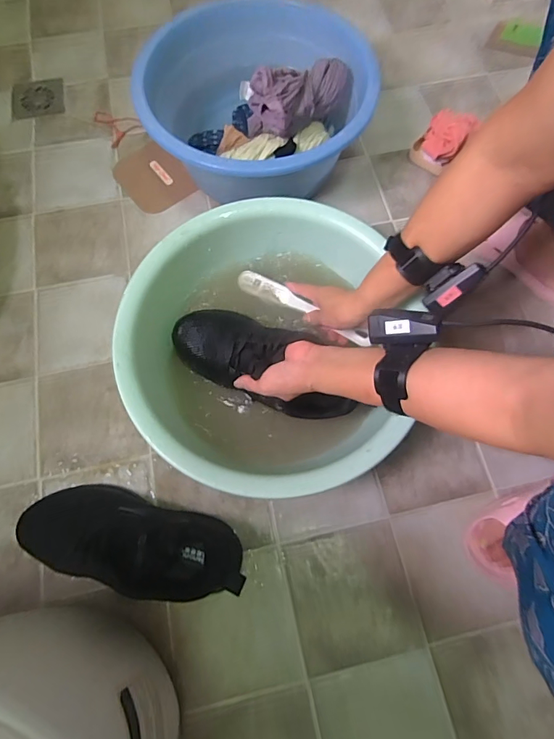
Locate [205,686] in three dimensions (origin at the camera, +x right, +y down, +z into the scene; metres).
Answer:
(-0.086, 0.378, 0.539)

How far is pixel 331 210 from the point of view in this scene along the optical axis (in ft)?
1.900

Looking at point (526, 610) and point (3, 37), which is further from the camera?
point (3, 37)

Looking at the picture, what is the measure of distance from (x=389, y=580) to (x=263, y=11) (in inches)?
34.80

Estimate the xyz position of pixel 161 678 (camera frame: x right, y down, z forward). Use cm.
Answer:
(-12.9, 34.3, 50.2)

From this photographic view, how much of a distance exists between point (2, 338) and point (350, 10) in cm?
98.8

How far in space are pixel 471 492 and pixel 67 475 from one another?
56.2cm

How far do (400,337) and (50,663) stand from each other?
51.0 cm

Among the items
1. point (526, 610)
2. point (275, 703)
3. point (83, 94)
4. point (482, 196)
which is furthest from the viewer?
point (83, 94)

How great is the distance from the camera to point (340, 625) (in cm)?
54.5

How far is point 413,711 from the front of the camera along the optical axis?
52.7cm

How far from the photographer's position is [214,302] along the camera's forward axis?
631 millimetres

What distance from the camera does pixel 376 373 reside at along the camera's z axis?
0.429 metres

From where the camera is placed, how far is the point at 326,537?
58.7cm

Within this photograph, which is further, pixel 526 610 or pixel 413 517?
pixel 413 517

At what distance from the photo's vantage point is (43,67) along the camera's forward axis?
855mm

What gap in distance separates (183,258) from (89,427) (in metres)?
0.281

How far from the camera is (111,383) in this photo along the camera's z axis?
2.122 ft

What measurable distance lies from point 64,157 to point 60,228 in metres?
0.153

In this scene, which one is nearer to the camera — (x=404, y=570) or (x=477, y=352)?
(x=477, y=352)

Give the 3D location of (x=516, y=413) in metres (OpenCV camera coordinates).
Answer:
(0.184, 0.032, 0.327)

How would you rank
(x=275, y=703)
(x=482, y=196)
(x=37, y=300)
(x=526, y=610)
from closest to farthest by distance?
1. (x=526, y=610)
2. (x=482, y=196)
3. (x=275, y=703)
4. (x=37, y=300)

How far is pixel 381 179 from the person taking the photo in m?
0.750
